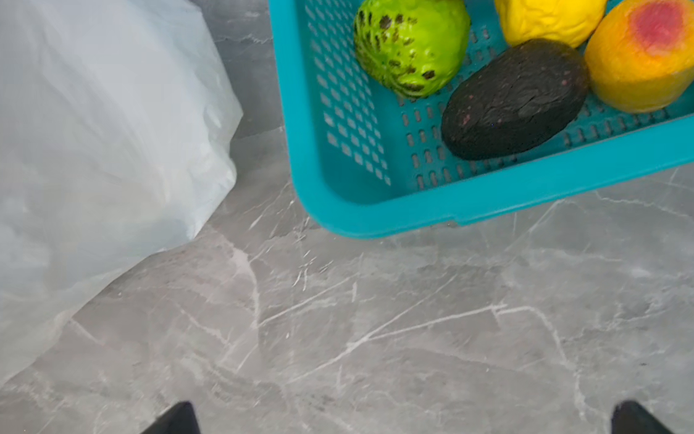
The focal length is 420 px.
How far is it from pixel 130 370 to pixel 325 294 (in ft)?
0.457

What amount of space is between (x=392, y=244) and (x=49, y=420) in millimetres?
251

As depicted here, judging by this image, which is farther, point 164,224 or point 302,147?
point 164,224

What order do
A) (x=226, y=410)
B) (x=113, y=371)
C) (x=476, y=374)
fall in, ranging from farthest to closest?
(x=113, y=371) > (x=226, y=410) > (x=476, y=374)

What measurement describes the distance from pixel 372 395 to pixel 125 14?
25.6 cm

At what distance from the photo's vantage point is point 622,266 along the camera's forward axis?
8.94 inches

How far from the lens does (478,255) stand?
254 mm

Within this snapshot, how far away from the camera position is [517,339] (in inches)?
9.28

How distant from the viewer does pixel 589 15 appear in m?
0.223

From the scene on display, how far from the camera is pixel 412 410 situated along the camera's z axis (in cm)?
24.5

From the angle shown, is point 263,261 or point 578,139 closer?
point 578,139

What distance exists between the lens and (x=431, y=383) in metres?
0.245

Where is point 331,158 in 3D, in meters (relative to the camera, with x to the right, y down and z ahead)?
(-0.006, -0.026, 0.192)

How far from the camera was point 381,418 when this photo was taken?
249mm

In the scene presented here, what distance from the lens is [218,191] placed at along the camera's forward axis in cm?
26.0

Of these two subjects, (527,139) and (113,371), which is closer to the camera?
(527,139)

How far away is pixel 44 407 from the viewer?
317 millimetres

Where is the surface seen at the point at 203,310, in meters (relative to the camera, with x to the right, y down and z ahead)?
(-0.093, 0.058, 0.301)

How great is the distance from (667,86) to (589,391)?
16.4 cm

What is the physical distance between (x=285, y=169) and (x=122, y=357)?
15.9 centimetres

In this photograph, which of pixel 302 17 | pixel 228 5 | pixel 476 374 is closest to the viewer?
pixel 302 17

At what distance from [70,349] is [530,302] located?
1.023 feet

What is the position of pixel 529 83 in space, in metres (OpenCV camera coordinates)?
(0.102, -0.069, 0.215)
